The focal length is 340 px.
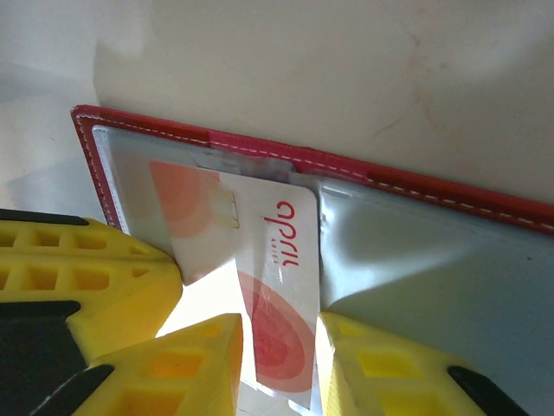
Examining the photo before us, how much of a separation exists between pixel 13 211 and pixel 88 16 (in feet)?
0.218

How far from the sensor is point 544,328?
0.063 m

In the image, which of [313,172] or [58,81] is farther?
[58,81]

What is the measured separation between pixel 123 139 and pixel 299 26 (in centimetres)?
6.5

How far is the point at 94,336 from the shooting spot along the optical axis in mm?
86

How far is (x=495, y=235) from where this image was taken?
61 millimetres

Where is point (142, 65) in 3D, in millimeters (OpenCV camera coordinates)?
(-37, -39, 93)

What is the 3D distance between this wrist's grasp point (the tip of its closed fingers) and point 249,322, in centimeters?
2.1

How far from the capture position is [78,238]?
111mm

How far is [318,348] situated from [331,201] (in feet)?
0.133

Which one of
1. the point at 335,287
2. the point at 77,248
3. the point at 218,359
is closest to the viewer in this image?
the point at 218,359

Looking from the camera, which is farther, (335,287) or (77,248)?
(77,248)

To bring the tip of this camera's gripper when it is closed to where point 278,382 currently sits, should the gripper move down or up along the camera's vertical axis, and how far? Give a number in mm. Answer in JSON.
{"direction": "down", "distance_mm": 29}

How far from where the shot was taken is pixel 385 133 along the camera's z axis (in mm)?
66

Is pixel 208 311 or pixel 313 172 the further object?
pixel 208 311

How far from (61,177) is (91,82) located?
65 millimetres

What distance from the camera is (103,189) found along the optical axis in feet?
0.410

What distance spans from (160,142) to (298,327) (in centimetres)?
6.7

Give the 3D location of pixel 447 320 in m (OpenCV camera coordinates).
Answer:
(0.038, 0.024, 0.074)

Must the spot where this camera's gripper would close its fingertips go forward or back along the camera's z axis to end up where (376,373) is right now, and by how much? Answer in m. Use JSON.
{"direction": "back", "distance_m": 0.022}

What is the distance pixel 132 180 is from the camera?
0.111 meters

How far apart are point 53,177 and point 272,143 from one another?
0.131 metres

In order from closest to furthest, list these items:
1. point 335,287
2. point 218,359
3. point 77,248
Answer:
point 218,359 < point 335,287 < point 77,248

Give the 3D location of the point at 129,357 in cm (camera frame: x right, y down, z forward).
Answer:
(-2.9, 3.0, 6.7)

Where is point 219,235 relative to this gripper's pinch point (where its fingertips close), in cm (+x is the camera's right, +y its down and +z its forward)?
(-1.8, -2.6, 0.6)

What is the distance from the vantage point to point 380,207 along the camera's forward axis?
7.0 cm

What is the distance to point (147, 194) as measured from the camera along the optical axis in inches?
4.30
